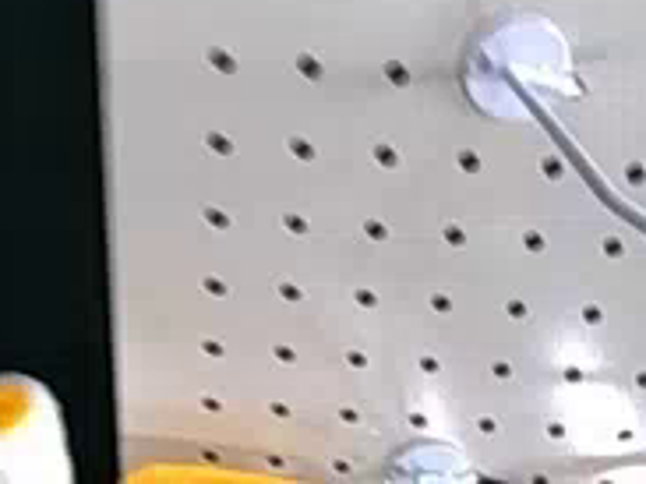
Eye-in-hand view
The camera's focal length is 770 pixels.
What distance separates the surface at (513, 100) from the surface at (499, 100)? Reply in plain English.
About 0.5 cm.
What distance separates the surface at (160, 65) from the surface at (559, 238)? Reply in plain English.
About 15.6 cm.
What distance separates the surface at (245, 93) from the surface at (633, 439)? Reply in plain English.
About 22.0 cm.
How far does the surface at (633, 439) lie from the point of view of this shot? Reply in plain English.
Its depth is about 33.4 cm.
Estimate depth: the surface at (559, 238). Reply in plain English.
The depth is 28.9 cm.
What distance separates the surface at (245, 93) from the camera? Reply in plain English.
26.0 cm.
